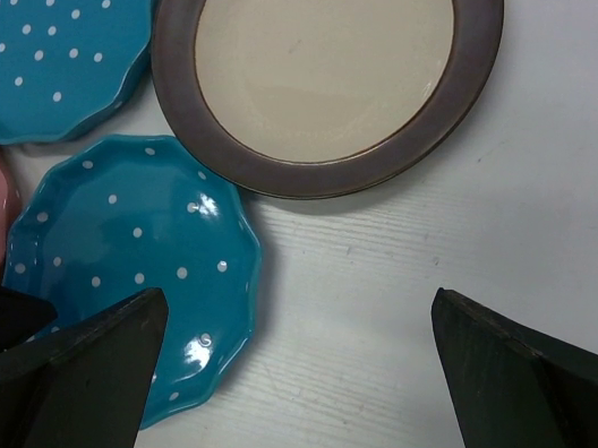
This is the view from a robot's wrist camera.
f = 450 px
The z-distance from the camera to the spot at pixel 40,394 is 0.079 m.
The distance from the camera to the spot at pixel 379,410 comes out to 0.266 m.
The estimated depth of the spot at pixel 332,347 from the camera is 0.278 m.
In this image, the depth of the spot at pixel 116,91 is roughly 0.330 m.
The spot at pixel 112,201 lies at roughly 0.323 m from the camera.
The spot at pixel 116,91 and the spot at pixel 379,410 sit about 0.287 m from each other.
